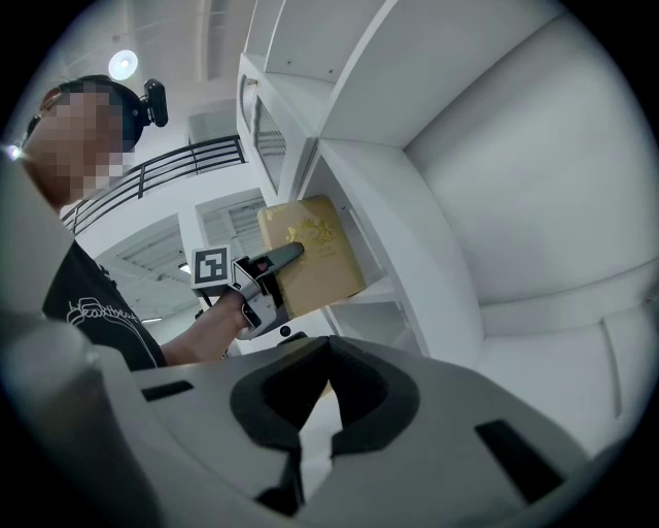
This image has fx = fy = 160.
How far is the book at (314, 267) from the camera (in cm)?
32.0
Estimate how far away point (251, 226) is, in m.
2.58
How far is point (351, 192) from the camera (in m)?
0.19
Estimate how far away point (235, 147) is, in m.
1.86
